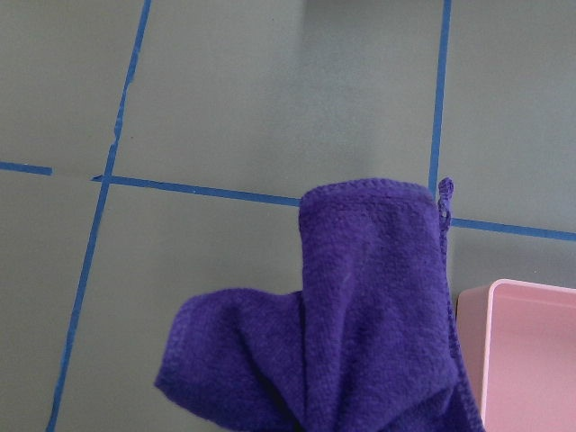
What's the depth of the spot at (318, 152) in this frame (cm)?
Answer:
52.3 cm, roughly.
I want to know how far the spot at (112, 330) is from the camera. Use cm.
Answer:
It's about 49.0 cm away.
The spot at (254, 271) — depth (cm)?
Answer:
The spot at (254, 271) sits about 49.9 cm away.
